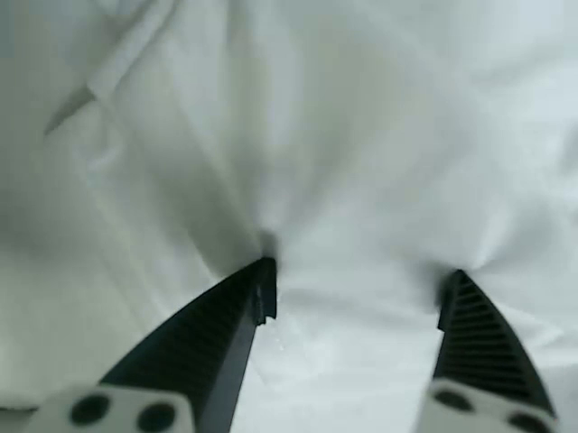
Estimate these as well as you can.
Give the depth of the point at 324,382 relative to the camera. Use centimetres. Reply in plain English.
Around 14.3cm.
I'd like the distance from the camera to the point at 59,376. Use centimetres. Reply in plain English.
Depth: 14.7cm.
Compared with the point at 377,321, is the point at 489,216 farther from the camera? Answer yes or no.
no
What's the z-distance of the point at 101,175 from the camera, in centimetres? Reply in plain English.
I'd say 10.9cm.
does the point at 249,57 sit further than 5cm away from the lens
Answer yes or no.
yes
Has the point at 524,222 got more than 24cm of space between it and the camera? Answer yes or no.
no
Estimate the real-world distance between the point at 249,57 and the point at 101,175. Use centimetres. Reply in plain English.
5.1cm or so.
